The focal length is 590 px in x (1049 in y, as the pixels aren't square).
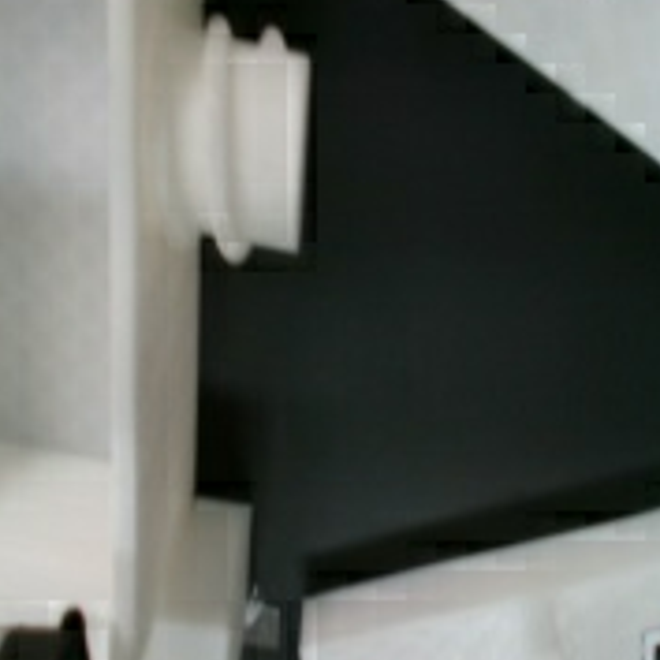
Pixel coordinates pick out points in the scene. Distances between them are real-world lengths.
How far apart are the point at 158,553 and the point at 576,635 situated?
10.3 centimetres

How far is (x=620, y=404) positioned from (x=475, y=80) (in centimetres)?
6.1

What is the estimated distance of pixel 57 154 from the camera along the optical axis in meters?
0.139

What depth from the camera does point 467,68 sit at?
132mm

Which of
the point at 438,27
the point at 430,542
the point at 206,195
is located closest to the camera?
the point at 206,195

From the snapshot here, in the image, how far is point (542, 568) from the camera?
15.0 cm

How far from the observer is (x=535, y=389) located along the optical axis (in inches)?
5.82

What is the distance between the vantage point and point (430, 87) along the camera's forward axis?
0.133 meters

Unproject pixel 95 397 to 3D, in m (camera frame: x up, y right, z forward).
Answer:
(-0.010, -0.059, 0.151)

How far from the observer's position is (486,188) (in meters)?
0.138

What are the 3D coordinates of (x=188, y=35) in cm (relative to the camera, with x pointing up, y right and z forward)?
(2.9, -2.4, 10.4)

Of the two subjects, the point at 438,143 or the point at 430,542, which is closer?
the point at 438,143

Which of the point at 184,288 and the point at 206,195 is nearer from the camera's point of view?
the point at 206,195

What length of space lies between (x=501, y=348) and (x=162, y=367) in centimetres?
8.1

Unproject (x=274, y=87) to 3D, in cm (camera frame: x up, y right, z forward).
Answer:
(2.3, -0.9, 10.1)

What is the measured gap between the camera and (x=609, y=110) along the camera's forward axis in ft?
0.393

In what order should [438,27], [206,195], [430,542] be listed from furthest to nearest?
[430,542] → [438,27] → [206,195]

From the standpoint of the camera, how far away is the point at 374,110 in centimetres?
13.5

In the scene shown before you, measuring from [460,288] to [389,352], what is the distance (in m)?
0.020

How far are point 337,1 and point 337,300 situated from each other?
0.039m

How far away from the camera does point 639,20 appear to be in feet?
0.382

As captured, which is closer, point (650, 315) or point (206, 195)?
point (206, 195)

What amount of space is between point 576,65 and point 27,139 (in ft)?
0.395
